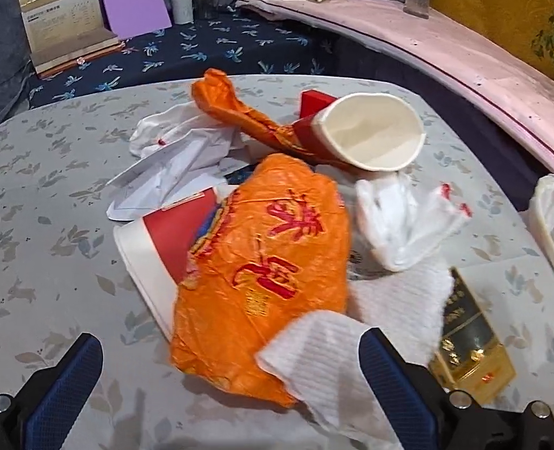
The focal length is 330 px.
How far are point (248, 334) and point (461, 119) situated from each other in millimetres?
647

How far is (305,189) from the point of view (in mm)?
181

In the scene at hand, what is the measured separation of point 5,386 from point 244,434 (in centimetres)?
15.3

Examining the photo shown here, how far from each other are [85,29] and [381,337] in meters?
0.919

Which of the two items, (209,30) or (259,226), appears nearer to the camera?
(259,226)

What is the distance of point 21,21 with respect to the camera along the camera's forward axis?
1.659 feet

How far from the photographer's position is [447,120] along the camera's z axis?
619 millimetres

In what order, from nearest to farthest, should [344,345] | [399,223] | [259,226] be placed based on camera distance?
[344,345] < [259,226] < [399,223]

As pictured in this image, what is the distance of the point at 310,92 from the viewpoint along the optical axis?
28.9 centimetres

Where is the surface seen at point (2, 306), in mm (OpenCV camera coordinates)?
(-196, 58, 170)

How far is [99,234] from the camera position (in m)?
0.222

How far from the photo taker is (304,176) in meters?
0.186

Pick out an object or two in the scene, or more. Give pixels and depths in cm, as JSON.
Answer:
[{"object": "desk", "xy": [14, 223], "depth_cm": 22.5}, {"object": "paper cup", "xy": [372, 135], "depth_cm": 20.5}, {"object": "orange wrapper", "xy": [270, 271], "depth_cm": 16.6}]

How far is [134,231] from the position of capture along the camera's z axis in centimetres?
18.0

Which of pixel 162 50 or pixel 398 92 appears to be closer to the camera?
pixel 398 92

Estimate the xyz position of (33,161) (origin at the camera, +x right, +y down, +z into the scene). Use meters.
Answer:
(-0.270, -0.076, 0.292)

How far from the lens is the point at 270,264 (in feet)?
0.544

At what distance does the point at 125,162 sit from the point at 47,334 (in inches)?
7.13
